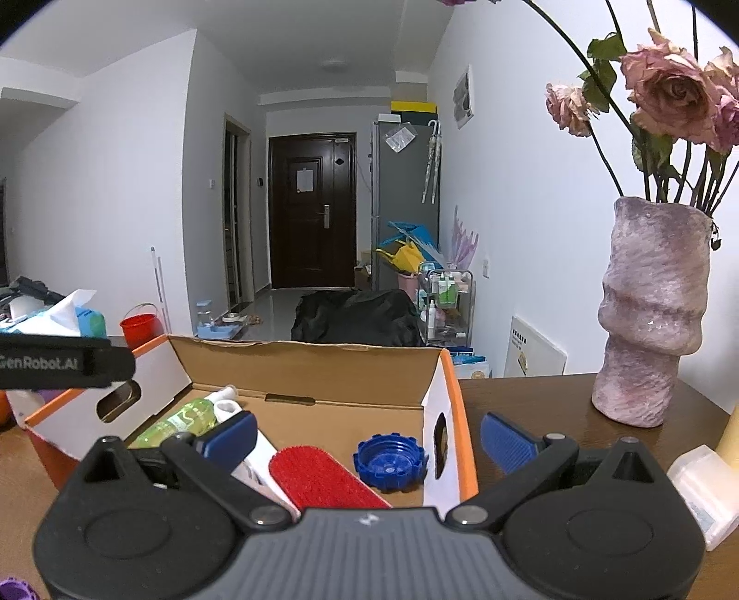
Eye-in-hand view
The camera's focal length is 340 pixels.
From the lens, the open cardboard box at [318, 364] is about 0.4m away.
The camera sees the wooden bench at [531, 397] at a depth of 0.4m.
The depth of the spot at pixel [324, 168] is 4.1m.
